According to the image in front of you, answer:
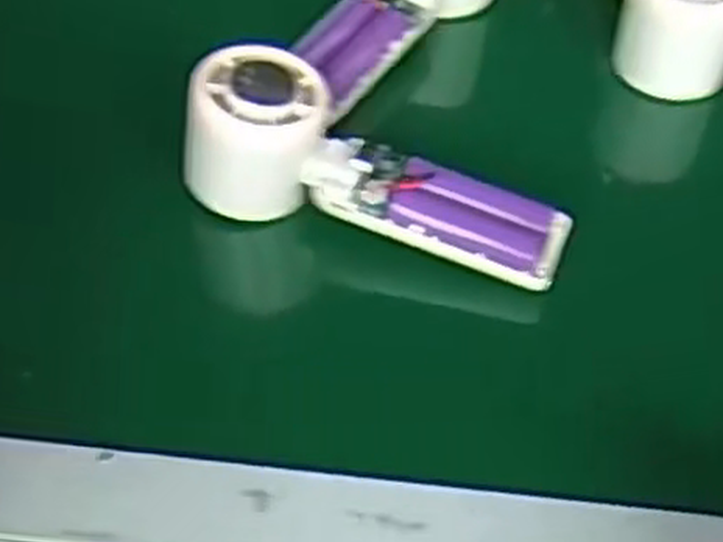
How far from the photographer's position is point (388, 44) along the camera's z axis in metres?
0.538

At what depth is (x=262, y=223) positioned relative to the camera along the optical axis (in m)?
0.488

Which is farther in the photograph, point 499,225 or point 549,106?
point 549,106

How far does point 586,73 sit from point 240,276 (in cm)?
26.7

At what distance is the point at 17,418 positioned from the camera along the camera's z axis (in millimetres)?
640

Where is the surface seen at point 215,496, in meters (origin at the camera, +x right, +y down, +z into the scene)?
(-0.051, 0.078, 0.379)

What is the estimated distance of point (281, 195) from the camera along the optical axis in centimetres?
46.5

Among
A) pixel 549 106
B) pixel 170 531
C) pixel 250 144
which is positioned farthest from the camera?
pixel 549 106

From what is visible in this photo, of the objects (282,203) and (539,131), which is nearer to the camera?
(282,203)

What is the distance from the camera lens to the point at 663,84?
1.782 feet

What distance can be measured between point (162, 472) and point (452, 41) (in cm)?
32.4

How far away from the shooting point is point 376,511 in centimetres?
37.8

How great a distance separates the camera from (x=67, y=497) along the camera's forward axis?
1.226ft

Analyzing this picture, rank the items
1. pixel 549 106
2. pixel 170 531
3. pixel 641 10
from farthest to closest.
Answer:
pixel 549 106
pixel 641 10
pixel 170 531

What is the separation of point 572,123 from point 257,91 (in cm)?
27.1

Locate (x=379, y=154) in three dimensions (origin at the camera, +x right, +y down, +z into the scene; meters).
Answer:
(0.008, -0.050, 0.470)

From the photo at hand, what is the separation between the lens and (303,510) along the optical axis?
1.236 feet

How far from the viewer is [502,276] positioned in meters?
0.453

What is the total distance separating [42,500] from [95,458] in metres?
0.024

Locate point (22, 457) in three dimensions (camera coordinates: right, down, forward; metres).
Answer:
(-0.121, 0.066, 0.388)

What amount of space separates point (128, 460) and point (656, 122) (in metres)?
0.340

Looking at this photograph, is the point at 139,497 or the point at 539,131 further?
the point at 539,131
